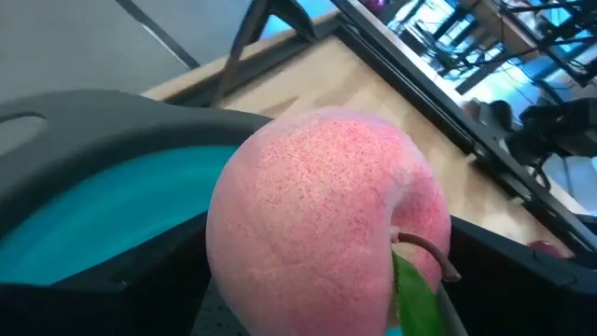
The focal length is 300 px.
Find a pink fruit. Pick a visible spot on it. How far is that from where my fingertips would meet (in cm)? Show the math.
Where the fingertips would meet: at (328, 224), depth ≈ 11.0 cm
Pink fruit: at (321, 224), depth ≈ 6.9 cm
Ahead = object depth - fingertip depth = 6.9 - 11.0 = -4.1 cm
Right of the fingertips ≈ -0.5 cm
Down from the fingertips ≈ -0.7 cm
Straight-line distance = sqrt(ahead^2 + right^2 + down^2) = sqrt((-4.1)^2 + (-0.5)^2 + (-0.7)^2) = 4.2 cm
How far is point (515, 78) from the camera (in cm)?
264.5
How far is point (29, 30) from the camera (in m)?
1.132
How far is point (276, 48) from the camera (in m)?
0.388
